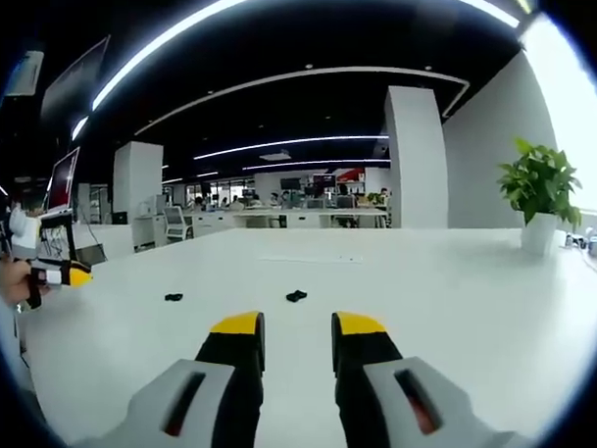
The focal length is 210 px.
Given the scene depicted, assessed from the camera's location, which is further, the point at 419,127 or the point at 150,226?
the point at 150,226

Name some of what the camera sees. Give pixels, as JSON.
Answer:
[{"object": "potted plant", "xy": [540, 186]}]

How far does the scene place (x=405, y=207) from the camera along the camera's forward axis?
2.835 meters

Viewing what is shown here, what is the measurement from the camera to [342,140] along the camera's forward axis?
15.683ft

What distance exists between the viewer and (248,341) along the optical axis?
0.077 m

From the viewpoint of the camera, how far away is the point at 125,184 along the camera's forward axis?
3.563 meters

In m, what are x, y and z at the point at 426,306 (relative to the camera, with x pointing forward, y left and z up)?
(0.244, -0.190, -0.122)

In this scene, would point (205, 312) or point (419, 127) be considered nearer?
point (205, 312)

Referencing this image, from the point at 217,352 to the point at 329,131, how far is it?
5219mm

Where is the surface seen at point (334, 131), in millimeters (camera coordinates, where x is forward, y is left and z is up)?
(4639, -885, 2264)

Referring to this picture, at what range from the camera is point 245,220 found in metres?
3.229

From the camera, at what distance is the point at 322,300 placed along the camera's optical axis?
0.994 ft

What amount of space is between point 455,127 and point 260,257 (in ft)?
13.575

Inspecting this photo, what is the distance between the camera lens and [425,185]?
271.0 cm

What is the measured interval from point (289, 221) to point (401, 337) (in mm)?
2591

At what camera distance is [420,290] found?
0.975 feet

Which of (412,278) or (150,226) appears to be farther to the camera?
(150,226)

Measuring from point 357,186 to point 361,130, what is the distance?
4.699ft
